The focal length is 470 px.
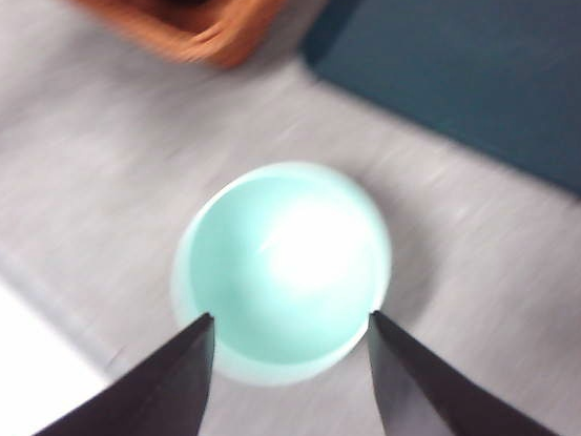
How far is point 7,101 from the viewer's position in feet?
1.46

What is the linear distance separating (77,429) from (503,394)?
0.814ft

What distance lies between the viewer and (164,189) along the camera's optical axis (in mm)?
366

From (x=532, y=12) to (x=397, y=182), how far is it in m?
0.15

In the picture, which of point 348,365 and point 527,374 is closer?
point 527,374

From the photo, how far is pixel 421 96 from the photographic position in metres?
0.33

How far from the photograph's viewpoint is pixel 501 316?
0.895 feet

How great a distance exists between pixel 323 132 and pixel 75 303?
224 millimetres

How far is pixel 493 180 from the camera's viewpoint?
0.30m

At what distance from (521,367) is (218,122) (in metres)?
0.27

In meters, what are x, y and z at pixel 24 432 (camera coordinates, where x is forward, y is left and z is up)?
(0.336, 0.188, -0.152)

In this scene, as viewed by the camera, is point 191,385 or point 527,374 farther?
point 527,374

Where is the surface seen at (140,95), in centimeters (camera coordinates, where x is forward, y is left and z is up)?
(40.2, 12.8, 10.5)

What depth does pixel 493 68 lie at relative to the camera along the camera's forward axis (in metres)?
0.32

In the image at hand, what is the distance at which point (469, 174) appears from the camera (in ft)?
0.99

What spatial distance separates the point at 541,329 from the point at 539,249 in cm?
4.6

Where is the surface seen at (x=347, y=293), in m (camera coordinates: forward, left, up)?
(0.301, -0.036, -0.048)

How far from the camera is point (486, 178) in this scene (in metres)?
0.30

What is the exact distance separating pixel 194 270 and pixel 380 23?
22.8 centimetres

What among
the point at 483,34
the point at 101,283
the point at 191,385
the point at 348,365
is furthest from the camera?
the point at 101,283

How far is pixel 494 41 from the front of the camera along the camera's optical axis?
0.32 m

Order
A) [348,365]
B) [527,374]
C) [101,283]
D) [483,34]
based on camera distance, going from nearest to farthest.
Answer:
[527,374], [348,365], [483,34], [101,283]
